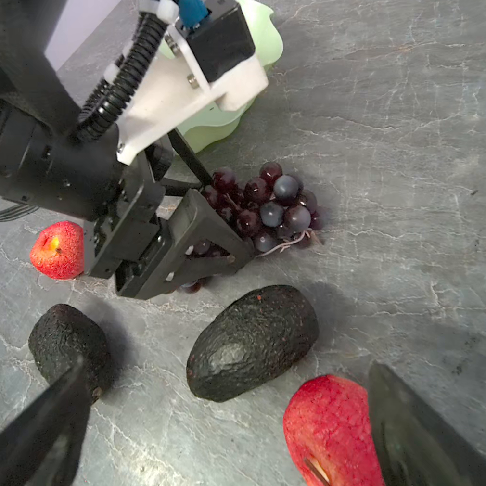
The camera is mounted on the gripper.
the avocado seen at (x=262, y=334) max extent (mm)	91
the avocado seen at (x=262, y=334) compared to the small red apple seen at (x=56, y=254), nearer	avocado
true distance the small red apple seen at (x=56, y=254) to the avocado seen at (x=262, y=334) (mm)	222
